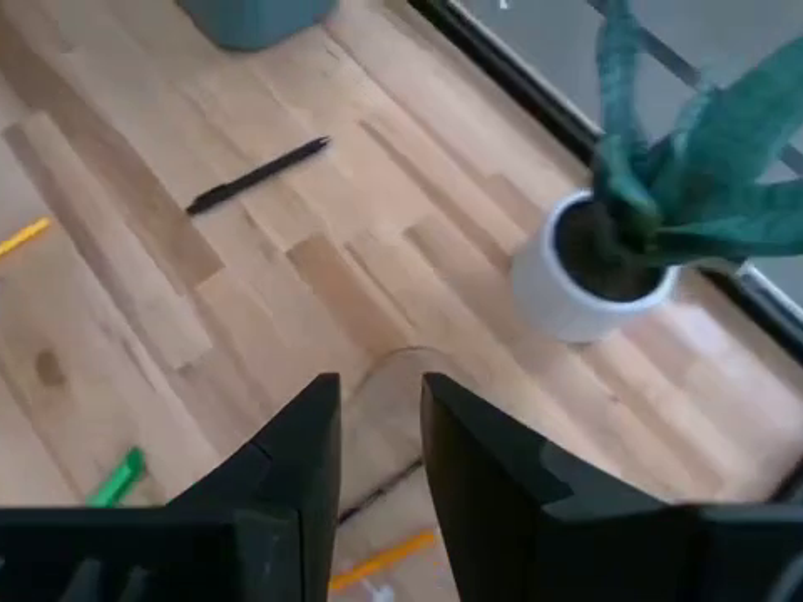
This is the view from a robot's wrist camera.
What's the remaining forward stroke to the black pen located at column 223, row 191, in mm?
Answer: 372
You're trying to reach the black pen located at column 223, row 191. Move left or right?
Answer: left
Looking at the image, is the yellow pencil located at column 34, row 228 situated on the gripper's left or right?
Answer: left
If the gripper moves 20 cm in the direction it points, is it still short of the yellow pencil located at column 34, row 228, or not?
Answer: yes
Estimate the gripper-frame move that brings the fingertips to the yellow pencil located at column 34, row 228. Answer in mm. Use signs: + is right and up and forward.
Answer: [-259, -43, 340]
